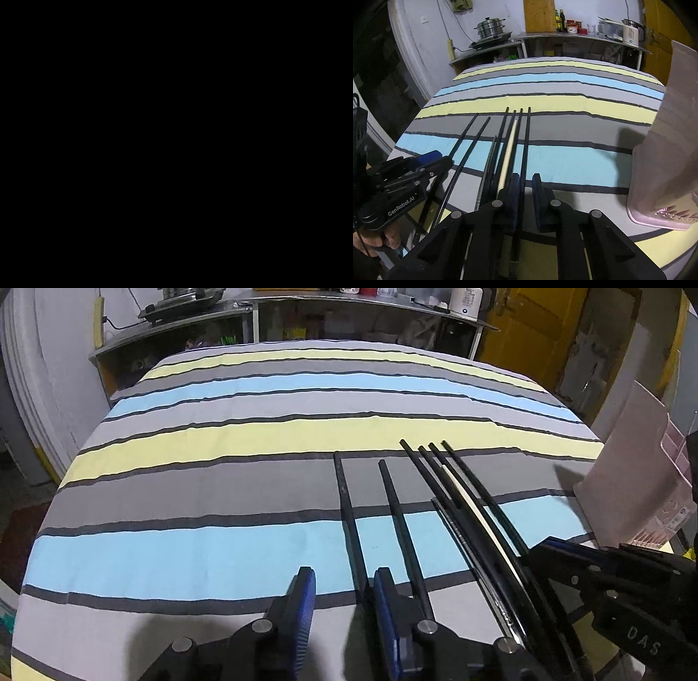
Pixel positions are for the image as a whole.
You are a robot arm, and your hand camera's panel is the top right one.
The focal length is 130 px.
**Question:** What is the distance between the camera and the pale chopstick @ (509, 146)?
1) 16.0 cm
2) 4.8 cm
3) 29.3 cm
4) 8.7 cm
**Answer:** 1

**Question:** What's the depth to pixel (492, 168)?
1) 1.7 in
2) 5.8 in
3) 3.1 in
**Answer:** 2

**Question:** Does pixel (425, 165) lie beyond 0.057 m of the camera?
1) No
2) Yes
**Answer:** 2

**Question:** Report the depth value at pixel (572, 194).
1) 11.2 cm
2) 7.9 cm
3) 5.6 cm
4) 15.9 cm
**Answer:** 1

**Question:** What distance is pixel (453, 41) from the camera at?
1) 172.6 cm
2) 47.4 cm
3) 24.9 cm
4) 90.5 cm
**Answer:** 4

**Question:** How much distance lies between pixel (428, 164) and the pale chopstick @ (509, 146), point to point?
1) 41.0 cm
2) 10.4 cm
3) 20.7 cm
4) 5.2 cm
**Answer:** 2

